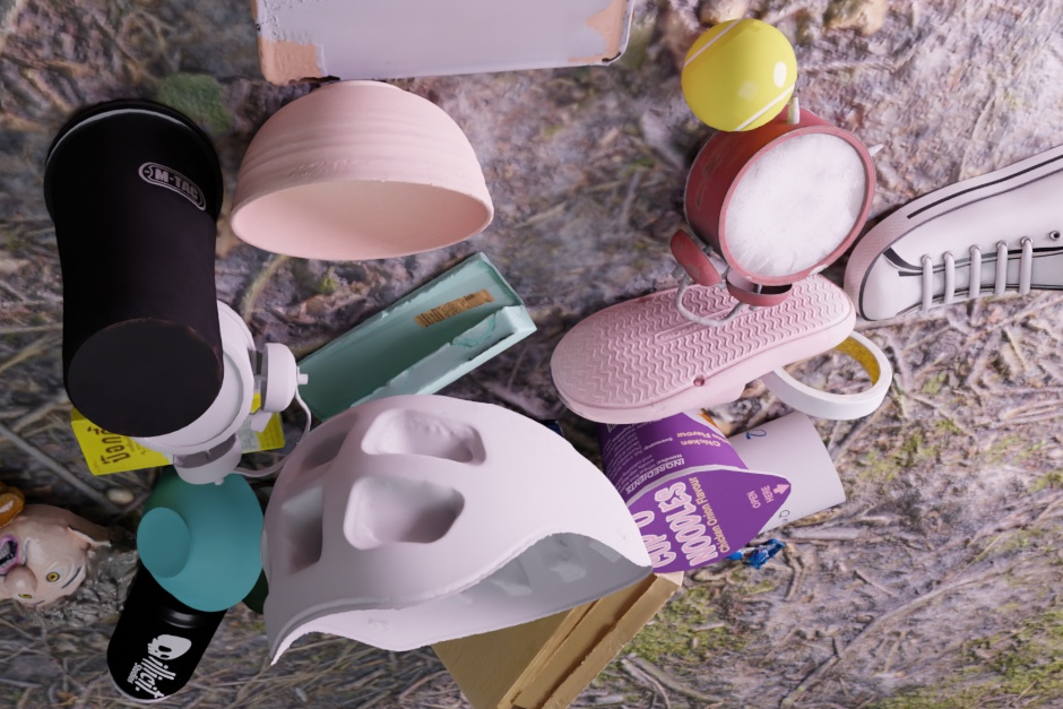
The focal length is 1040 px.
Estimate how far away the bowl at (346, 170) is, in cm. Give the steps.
Opposite edges: (233, 201), (492, 201)
Physical span ≈ 15.1 cm
Span in pixels = 492 − 233 = 259 px
Distance = focal length × physical span / span in pixels = 1040 × 15.1 / 259 = 60.6 cm
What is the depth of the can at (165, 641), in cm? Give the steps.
Opposite edges: (176, 598), (125, 695)
Physical span ≈ 9.5 cm
Span in pixels = √((176 − 125)² + (695 − 598)²) = 110 px
Distance = focal length × physical span / span in pixels = 1040 × 9.5 / 110 = 89.8 cm
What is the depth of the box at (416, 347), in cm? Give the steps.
Opposite edges: (312, 409), (512, 287)
Physical span ≈ 17.2 cm
Span in pixels = √((512 − 312)² + (409 − 287)²) = 234 px
Distance = focal length × physical span / span in pixels = 1040 × 17.2 / 234 = 76.4 cm
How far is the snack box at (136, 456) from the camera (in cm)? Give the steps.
Opposite edges: (76, 439), (284, 444)
Physical span ≈ 15.6 cm
Span in pixels = √((284 − 76)² + (444 − 439)²) = 208 px
Distance = focal length × physical span / span in pixels = 1040 × 15.6 / 208 = 78.0 cm
